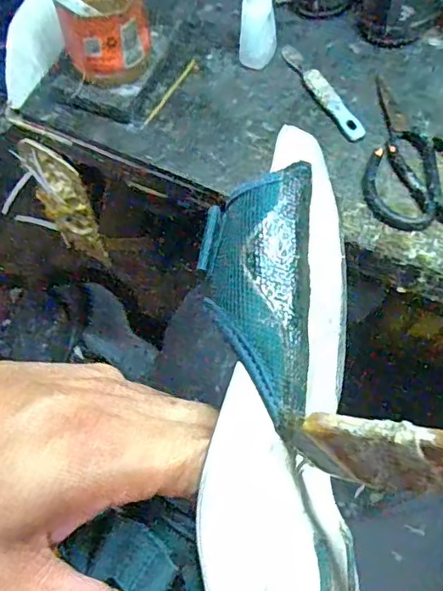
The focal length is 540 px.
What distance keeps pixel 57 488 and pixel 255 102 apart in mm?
469

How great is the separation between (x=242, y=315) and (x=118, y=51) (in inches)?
16.32

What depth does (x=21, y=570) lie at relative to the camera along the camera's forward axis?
0.161 meters

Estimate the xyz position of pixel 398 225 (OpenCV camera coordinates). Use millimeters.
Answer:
(155, -61, 468)

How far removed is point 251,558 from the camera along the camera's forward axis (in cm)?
16.4

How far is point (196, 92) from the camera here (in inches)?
21.70

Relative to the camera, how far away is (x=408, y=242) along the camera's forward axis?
462mm

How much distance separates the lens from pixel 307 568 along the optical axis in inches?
6.44

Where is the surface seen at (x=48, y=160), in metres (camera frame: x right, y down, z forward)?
(-0.186, -0.145, 0.589)

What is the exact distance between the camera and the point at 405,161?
19.41 inches

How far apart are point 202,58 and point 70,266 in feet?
1.041

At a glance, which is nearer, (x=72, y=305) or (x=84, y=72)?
(x=84, y=72)

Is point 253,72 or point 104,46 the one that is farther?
point 253,72

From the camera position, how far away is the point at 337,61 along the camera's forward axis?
21.65 inches

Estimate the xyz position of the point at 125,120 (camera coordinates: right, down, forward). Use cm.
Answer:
(-9.3, -17.0, 53.0)

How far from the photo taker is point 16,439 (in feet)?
0.528

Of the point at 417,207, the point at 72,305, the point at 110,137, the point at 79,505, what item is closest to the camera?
the point at 79,505

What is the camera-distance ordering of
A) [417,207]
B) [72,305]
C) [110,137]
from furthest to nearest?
[72,305]
[110,137]
[417,207]

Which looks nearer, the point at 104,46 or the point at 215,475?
the point at 215,475

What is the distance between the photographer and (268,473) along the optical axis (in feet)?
0.558

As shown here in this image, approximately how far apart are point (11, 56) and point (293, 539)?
0.530 m

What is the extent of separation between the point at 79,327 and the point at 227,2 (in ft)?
1.465

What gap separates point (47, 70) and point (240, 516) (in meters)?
0.539
